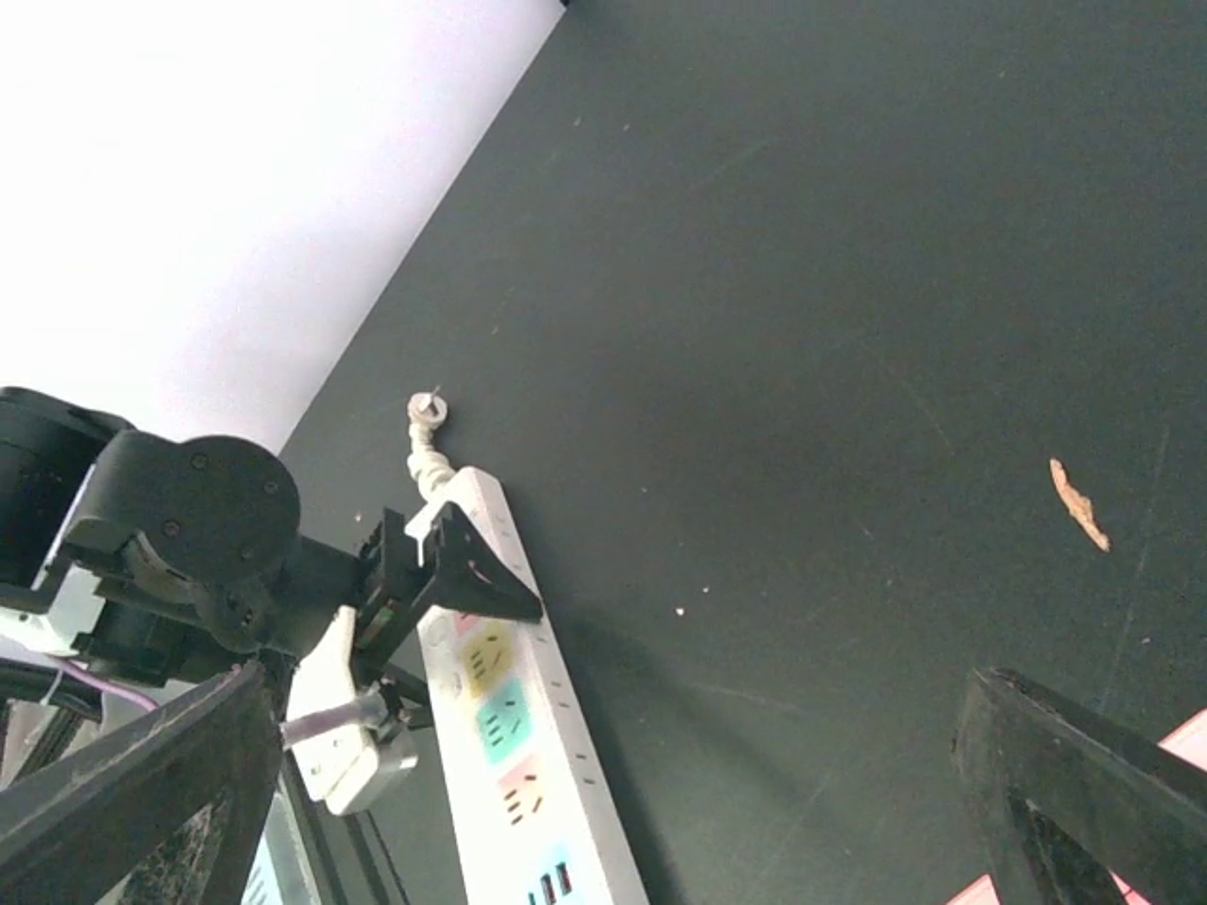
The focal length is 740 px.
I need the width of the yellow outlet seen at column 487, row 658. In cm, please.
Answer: 3.5 cm
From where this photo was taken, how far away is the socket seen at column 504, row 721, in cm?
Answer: 37.7 cm
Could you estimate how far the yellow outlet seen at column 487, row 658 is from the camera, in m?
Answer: 0.406 m
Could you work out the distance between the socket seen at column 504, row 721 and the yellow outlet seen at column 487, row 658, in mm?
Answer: 40 mm
